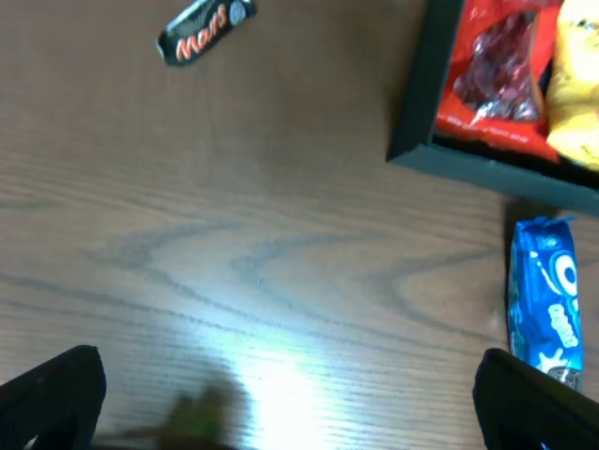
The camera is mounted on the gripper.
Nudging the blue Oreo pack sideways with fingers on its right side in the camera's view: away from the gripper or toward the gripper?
toward the gripper
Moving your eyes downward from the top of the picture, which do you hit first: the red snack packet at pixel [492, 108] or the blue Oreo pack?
the red snack packet
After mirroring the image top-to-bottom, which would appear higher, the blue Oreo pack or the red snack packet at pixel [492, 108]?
the blue Oreo pack
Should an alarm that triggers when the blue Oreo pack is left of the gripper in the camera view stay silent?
yes
